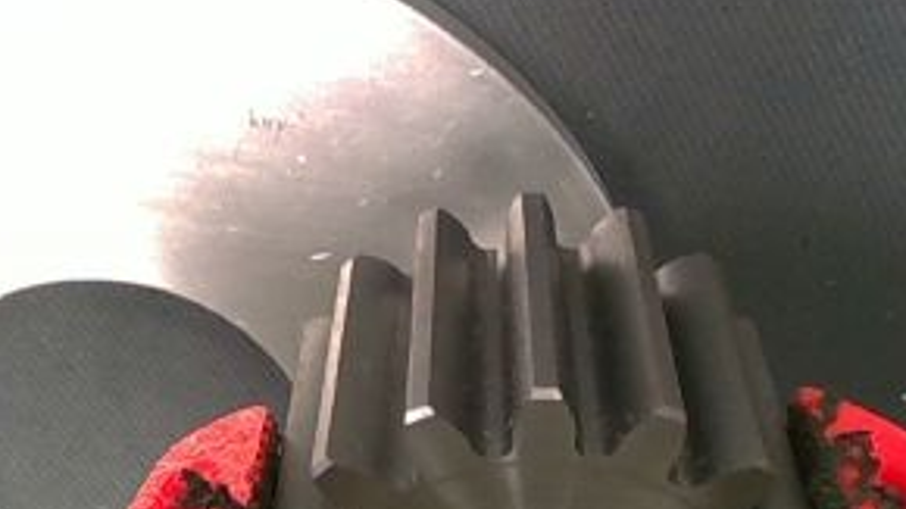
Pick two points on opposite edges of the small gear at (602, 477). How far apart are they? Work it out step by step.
True size ≈ 3.6 cm
Endpoints: (285, 477), (795, 477)
Size in the image = 795 − 285 = 510 px
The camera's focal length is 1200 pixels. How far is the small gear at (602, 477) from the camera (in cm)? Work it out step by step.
Distance = focal length × true size / size in the image = 1200 × 3.6 / 510 = 8.5 cm
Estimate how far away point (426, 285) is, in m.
0.092
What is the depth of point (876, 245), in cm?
14.6
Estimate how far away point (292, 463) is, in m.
0.087
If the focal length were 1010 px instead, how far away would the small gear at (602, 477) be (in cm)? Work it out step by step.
Distance = focal length × true size / size in the image = 1010 × 3.6 / 510 = 7.1 cm
